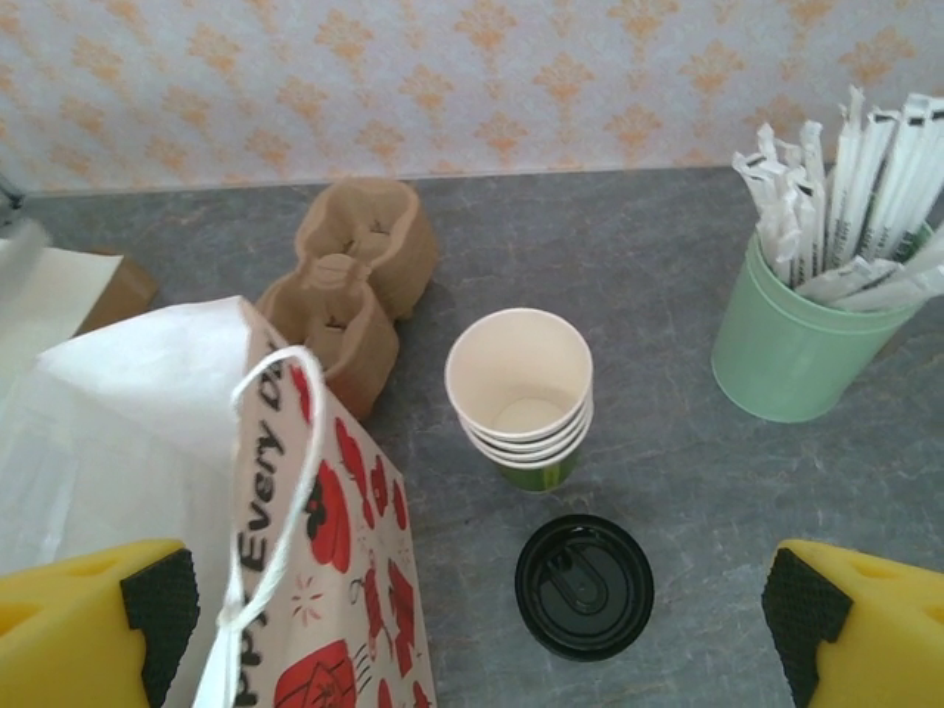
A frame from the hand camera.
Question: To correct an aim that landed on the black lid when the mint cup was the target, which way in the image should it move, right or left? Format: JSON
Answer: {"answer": "right"}

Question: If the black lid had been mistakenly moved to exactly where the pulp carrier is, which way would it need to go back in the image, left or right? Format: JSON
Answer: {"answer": "right"}

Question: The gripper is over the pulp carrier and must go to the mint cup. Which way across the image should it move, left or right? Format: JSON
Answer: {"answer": "right"}

